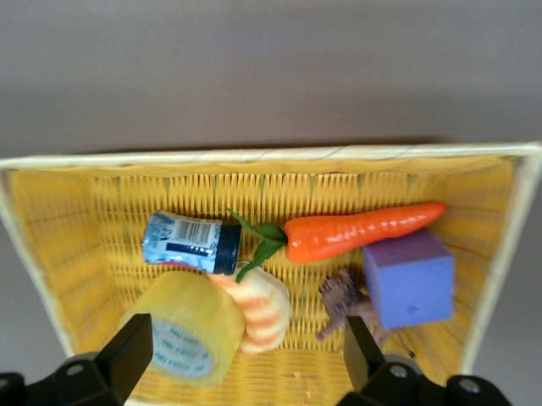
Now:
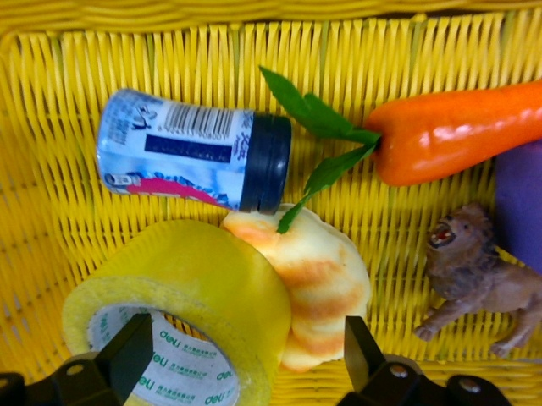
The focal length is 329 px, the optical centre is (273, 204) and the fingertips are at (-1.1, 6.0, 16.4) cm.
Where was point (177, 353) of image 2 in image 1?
[180, 342]
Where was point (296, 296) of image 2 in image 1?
[246, 315]
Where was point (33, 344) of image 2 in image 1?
[96, 334]
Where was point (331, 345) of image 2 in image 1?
[266, 341]
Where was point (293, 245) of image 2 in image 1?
[243, 289]
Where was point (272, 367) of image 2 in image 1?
[229, 353]
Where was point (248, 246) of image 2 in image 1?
[219, 288]
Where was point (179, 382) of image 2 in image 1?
[181, 358]
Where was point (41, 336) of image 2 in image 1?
[100, 329]
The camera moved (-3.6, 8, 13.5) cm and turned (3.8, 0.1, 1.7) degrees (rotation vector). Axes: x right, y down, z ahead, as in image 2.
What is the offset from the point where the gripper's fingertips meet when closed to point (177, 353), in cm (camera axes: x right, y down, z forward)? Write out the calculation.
Match in image 1: (180, 342)
Lens distortion: small, but the parallax is too slight for a reliable depth
Estimated depth ≈ 20.7 cm
Right of the camera = (x - centre x) * depth / focal length = (177 - 273) * 20.7 / 329 = -6.0 cm
Down from the camera = (y - centre y) * depth / focal length = (353 - 204) * 20.7 / 329 = 9.4 cm
Offset = (right, down, depth) - fingertips = (-6.0, 9.4, 20.7) - (-1.1, 6.0, 16.4) = (-4.9, 3.4, 4.3) cm
Between the fingers? no
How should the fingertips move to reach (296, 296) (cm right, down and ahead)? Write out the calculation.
Match in image 1: (246, 315)
Lens distortion: small
Corrected for the turn = (246, 315) rotated by (-3.8, -0.1, -1.7) degrees = (248, 341)
Parallax in x = 248 - 296 = -48 px
Pixels from centre = 248 - 273 = -25 px
Depth = (focal length * move right - pixels from centre * move ahead) / parallax = (329 * (-3.6) - (-25) * 13.5) / (-48) = (-1184.4 - (-337.5)) / (-48) = -846.9 / (-48) = 17.6 cm
Right of the camera = (x - centre x) * depth / focal length = (296 - 273) * 17.6 / 329 = 1.2 cm
Down from the camera = (y - centre y) * depth / focal length = (296 - 204) * 17.6 / 329 = 4.9 cm
Offset = (right, down, depth) - fingertips = (1.2, 4.9, 17.6) - (-1.1, 6.0, 16.4) = (2.3, -1.1, 1.2) cm
Between the fingers? maybe
